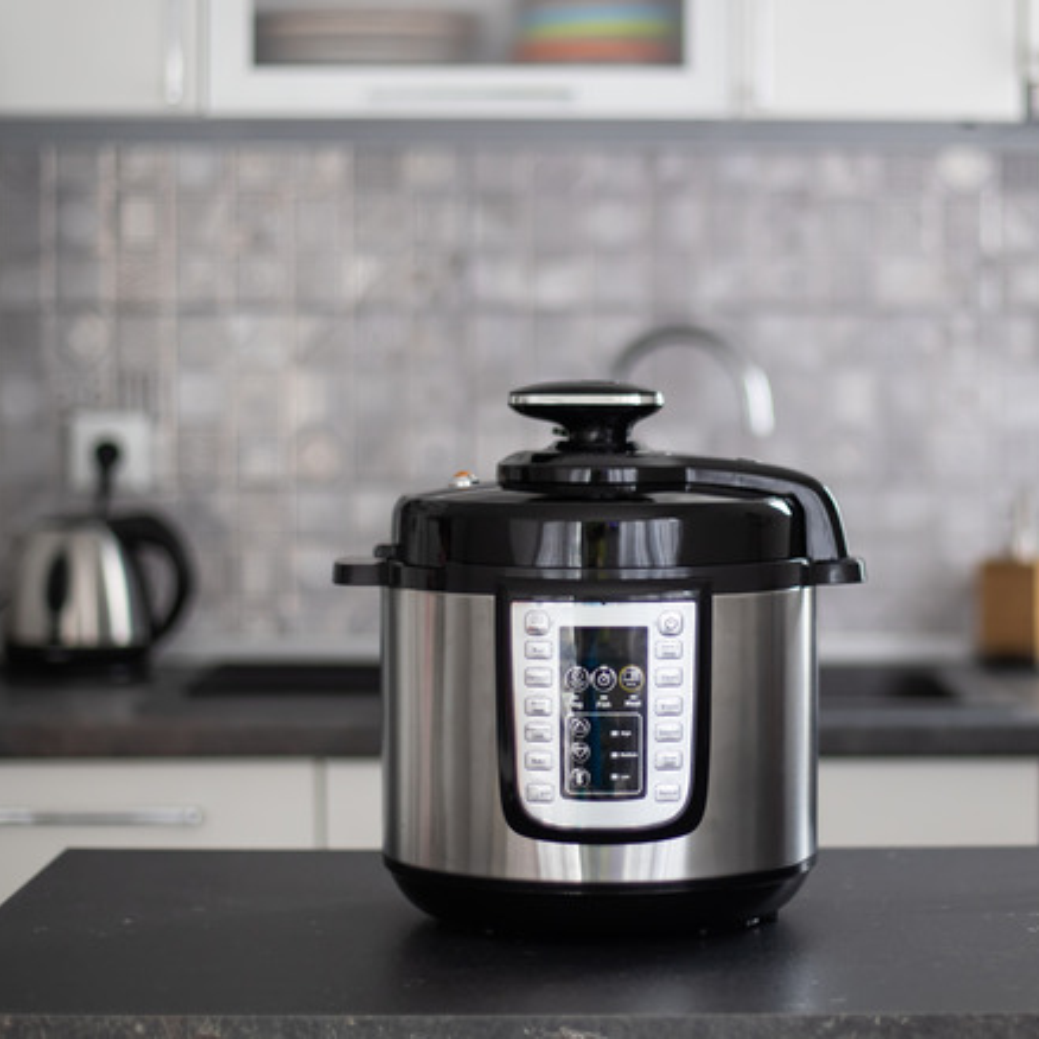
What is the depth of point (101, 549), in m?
2.43
